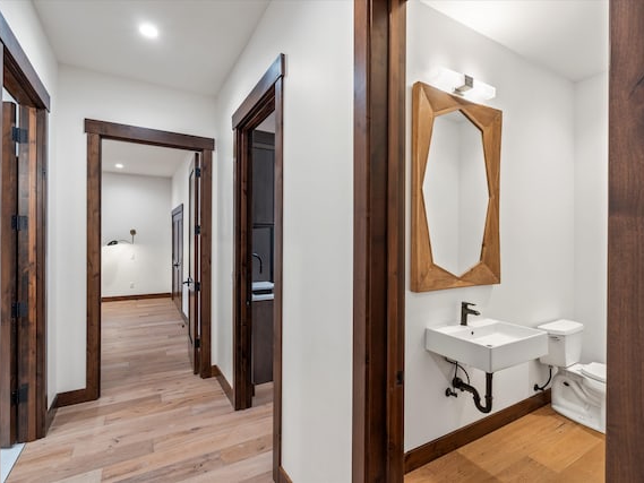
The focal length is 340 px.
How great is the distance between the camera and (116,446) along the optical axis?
7.22 feet

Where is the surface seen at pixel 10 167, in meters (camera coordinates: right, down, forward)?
(-1.89, -0.45, 2.13)

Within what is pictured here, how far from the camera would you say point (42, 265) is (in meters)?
2.28

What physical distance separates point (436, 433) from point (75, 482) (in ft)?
6.60

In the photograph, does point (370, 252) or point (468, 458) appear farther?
point (468, 458)

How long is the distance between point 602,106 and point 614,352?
116 inches

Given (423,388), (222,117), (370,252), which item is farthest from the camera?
(222,117)

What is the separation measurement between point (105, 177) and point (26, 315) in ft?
19.1

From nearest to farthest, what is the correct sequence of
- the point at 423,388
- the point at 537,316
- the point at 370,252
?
1. the point at 370,252
2. the point at 423,388
3. the point at 537,316

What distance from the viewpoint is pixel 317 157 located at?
4.86 ft

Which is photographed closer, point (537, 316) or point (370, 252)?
point (370, 252)

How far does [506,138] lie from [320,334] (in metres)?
1.92

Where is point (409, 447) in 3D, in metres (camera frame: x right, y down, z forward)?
(0.49, 1.15, 1.91)

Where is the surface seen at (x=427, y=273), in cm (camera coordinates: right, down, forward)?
(59, 18, 192)

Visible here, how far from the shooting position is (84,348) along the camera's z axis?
9.24 feet

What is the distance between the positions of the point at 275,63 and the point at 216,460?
229cm

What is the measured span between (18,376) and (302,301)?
1.99 metres

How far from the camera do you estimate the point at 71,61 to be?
2.70 metres

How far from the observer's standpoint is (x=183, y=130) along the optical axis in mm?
3150

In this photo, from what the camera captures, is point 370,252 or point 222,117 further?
point 222,117

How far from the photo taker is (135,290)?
294 inches

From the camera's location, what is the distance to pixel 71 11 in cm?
212

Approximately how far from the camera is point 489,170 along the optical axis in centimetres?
225
